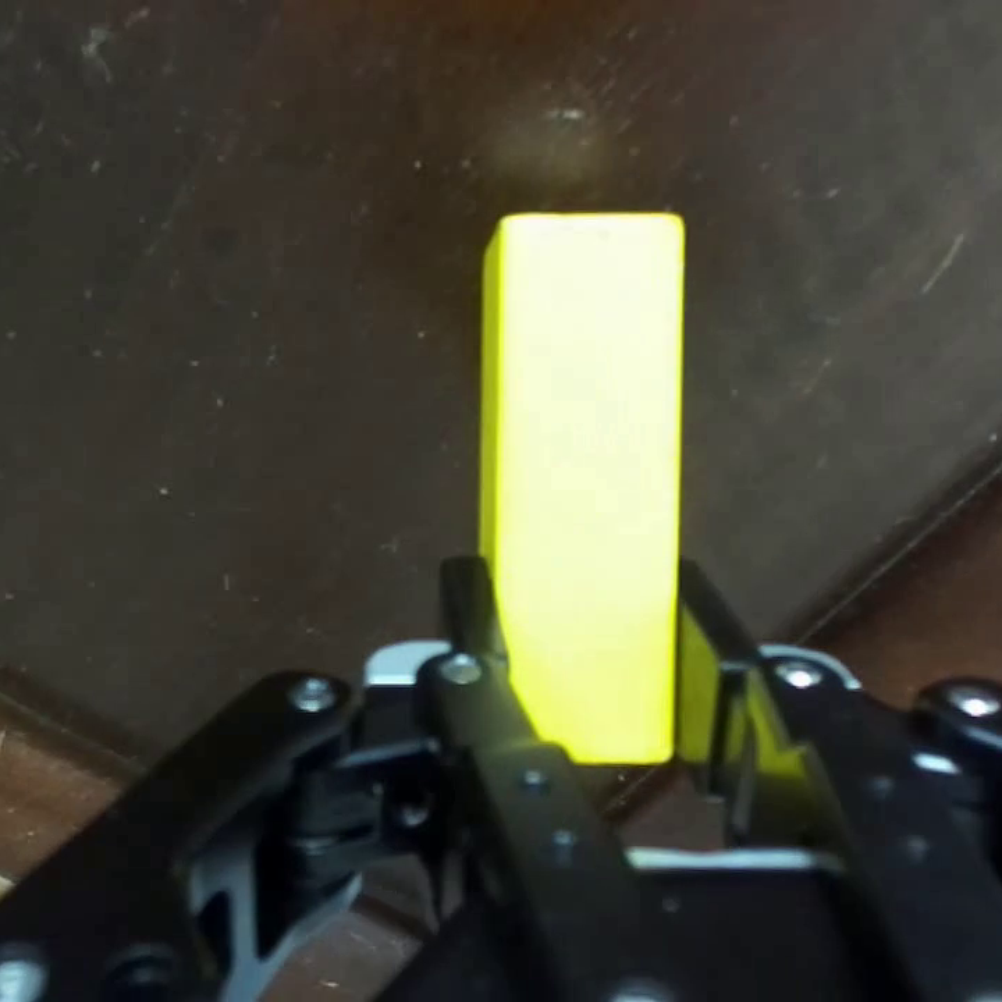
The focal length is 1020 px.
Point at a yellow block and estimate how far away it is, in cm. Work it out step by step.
Pixel: (579, 489)
Edges: (482, 486), (678, 489)
Apparent size = √((678 − 482)² + (489 − 486)²) = 196 px
Physical size ≈ 2.9 cm
Distance from the camera = focal length × physical size ÷ apparent size = 1020 × 2.9 ÷ 196 = 15.1 cm
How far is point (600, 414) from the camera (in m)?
0.149
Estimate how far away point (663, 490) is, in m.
0.150
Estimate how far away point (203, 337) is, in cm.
22.4
